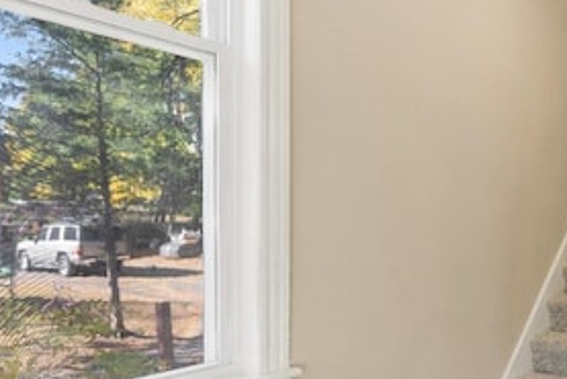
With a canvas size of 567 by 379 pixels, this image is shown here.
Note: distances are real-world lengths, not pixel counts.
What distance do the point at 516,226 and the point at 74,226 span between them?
235 cm

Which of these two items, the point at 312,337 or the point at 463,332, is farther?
the point at 463,332

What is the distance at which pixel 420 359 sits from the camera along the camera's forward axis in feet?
8.22

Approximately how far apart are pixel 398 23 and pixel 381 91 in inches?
12.0

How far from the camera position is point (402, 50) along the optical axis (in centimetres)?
249

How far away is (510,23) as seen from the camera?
3.23m

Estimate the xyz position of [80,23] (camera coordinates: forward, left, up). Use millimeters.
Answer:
(1676, 457, 388)

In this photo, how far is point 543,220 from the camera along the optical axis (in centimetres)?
351

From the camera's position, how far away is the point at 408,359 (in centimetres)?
244

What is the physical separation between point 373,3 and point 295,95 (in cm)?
57

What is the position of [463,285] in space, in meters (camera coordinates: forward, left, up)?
(2.79, -0.82, -0.44)

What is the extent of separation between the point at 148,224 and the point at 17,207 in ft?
1.09

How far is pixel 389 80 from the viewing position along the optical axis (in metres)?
2.43

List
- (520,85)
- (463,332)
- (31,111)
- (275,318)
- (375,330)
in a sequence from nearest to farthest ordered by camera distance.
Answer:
(31,111) < (275,318) < (375,330) < (463,332) < (520,85)

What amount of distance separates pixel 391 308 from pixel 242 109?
0.95m

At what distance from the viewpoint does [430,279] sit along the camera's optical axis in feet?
8.46

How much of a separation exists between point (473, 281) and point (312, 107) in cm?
129

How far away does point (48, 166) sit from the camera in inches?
63.4

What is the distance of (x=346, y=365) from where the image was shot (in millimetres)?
2190

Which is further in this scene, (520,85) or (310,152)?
(520,85)

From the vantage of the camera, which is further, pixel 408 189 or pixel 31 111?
pixel 408 189

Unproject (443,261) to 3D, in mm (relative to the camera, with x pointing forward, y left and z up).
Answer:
(2658, -692, -310)

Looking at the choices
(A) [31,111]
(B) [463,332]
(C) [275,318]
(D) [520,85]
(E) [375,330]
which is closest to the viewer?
(A) [31,111]
